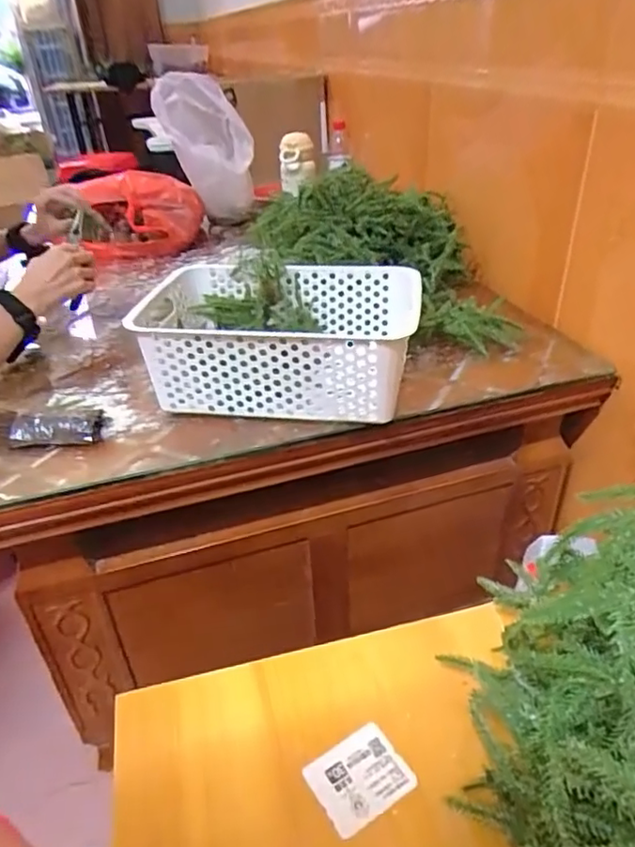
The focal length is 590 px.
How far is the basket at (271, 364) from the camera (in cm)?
71.1
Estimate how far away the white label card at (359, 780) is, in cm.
37.6
